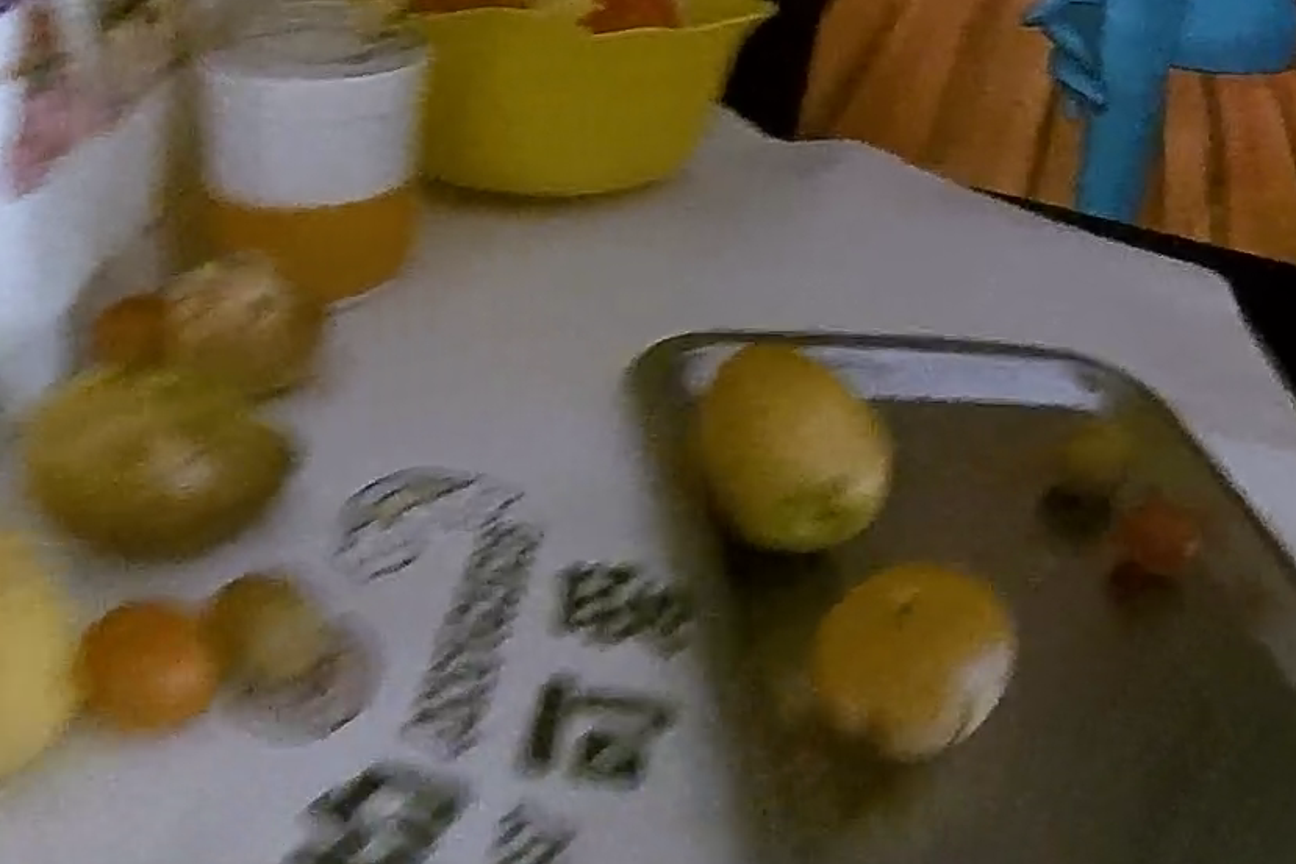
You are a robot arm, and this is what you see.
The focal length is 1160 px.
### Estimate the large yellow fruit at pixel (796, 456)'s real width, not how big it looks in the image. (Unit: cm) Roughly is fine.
6 centimetres.

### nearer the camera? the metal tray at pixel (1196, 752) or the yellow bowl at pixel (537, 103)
The metal tray.

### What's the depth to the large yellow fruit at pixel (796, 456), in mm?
300 millimetres.

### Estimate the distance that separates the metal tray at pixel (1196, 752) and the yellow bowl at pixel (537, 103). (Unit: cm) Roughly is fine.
35 centimetres.

